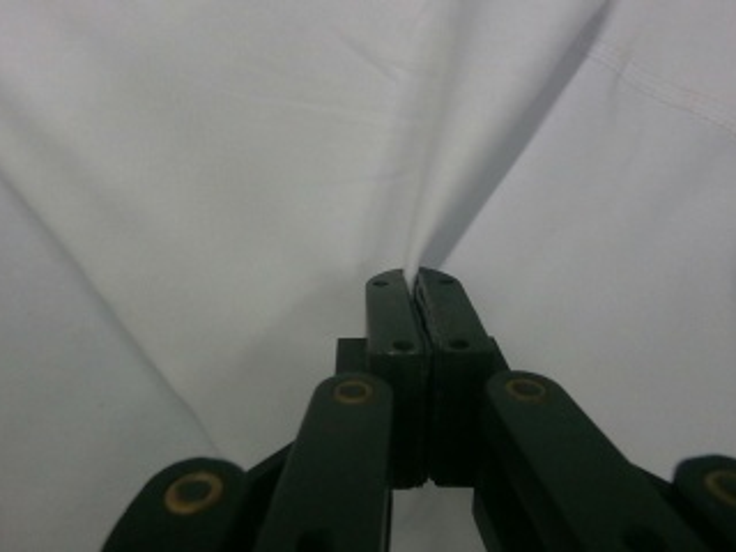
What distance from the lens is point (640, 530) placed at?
0.048 m

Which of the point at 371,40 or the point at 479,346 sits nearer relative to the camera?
the point at 479,346

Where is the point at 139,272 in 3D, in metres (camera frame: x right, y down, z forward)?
(-0.044, -0.001, 0.096)

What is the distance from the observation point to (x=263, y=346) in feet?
0.319

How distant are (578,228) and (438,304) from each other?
7.1 cm

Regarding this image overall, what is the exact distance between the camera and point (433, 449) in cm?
7.9

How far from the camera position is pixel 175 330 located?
95 millimetres

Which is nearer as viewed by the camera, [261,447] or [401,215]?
[261,447]

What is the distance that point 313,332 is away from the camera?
101 millimetres

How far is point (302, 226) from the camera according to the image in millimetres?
108

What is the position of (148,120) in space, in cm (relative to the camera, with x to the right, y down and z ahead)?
(-4.5, -3.2, 10.2)

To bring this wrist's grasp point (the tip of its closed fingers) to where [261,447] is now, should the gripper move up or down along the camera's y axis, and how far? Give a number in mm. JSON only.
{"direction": "down", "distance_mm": 24}

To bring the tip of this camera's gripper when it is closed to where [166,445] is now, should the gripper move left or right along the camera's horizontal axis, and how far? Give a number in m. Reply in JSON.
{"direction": "left", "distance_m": 0.053}

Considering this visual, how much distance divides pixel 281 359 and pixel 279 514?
0.158 ft

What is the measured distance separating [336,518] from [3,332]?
3.95 inches

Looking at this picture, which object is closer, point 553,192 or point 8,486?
point 8,486

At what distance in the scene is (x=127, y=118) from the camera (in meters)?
0.101

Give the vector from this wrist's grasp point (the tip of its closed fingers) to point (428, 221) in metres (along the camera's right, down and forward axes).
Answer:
(0.005, -0.020, 0.005)

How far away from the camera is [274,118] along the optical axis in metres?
0.113

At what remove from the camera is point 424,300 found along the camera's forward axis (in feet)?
0.303

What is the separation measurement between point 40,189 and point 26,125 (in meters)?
0.016

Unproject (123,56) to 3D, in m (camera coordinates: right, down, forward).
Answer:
(-0.051, -0.046, 0.104)

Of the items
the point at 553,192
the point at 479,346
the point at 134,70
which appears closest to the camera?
the point at 479,346

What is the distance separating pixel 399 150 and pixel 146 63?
0.191ft

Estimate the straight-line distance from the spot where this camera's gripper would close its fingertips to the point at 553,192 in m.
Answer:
0.057

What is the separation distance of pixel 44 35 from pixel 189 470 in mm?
97

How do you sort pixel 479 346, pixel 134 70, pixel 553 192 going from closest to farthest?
pixel 479 346, pixel 134 70, pixel 553 192
